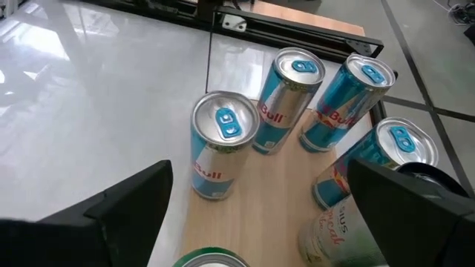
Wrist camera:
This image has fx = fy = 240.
For the blue-and-silver can located at 364,80 to get to the wooden board located at 249,223, it must be dragged across the image to the left.
Toward the wooden board located at 249,223, the blue-and-silver can located at 364,80 must move in the image in this vertical direction: down.
